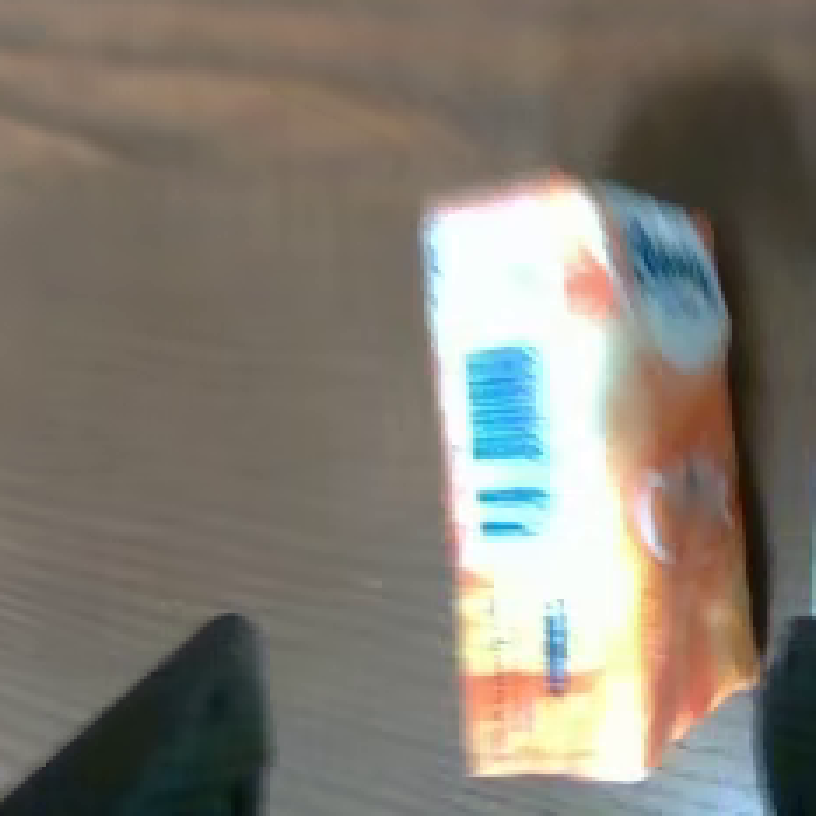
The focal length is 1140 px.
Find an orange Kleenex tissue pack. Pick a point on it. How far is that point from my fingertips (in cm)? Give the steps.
Where the fingertips would meet: at (492, 681), depth ≈ 9.5 cm
Orange Kleenex tissue pack: at (576, 309), depth ≈ 13.6 cm
Ahead = object depth - fingertip depth = 13.6 - 9.5 = 4.1 cm
Right of the fingertips ≈ 1.0 cm
Down from the fingertips ≈ -3.0 cm
Distance = sqrt(ahead^2 + right^2 + down^2) = sqrt(4.1^2 + 1.0^2 + (-3.0)^2) = 5.2 cm
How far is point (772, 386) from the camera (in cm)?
17.9
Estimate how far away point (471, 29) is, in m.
0.209
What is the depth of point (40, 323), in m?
0.255
